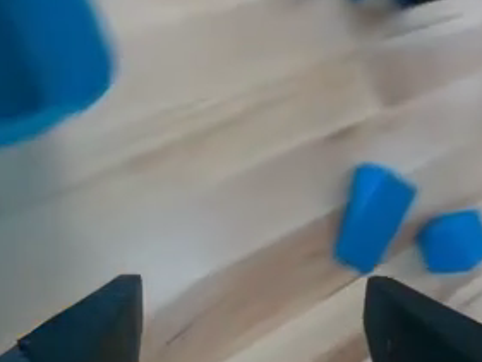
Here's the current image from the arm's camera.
| the blue block located at (383,194) camera distance (mm) | 331 |
| the blue block located at (383,194)_width (mm) | 34 |
| the blue block located at (383,194) end-to-end length (mm) | 61 |
